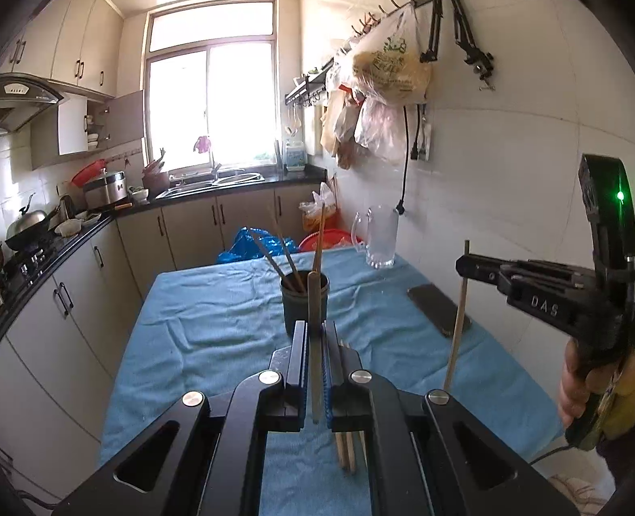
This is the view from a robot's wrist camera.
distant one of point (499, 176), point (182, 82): point (182, 82)
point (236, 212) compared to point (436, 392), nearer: point (436, 392)
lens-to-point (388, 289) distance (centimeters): 56.0
